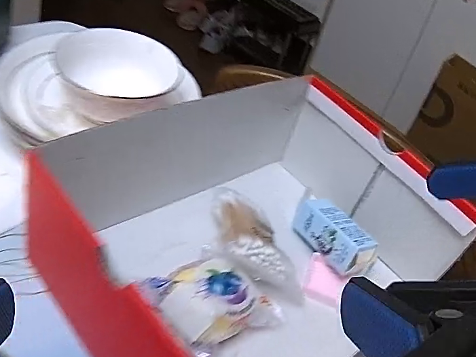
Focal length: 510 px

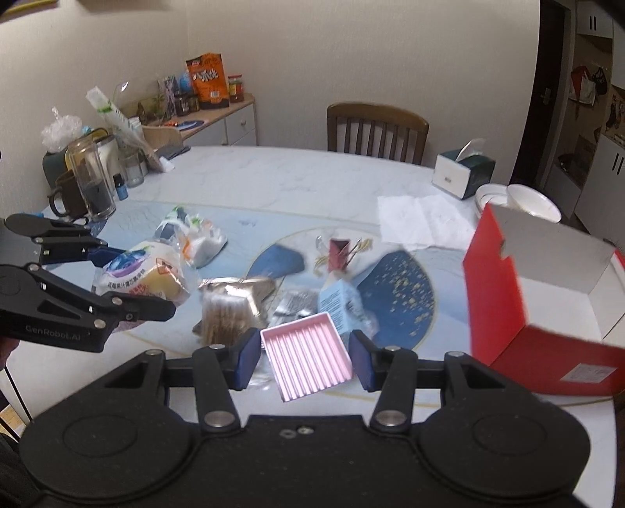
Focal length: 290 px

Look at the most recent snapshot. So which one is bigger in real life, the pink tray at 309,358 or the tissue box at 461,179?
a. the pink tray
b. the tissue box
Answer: b
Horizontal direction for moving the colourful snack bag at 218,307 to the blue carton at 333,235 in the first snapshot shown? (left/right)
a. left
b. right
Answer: b
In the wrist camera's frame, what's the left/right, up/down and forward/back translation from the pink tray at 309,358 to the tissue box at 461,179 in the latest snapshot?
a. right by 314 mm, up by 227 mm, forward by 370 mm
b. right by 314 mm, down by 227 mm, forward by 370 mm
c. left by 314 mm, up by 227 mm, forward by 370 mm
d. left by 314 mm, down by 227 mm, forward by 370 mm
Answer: a
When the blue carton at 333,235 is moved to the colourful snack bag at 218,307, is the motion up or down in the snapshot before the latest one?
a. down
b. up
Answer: a
